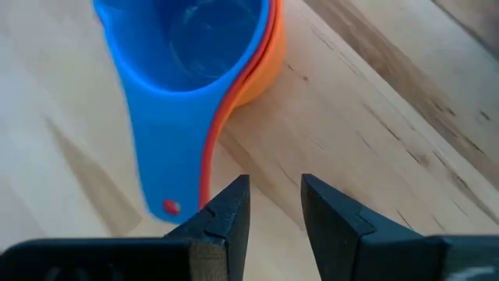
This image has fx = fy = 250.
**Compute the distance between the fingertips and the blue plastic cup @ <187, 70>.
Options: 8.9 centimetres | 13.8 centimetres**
8.9 centimetres

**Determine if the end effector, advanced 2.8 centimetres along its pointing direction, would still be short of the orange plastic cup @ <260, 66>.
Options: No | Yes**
No

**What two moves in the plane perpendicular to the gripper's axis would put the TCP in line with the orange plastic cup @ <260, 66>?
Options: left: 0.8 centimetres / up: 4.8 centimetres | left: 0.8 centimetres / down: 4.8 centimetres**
left: 0.8 centimetres / up: 4.8 centimetres

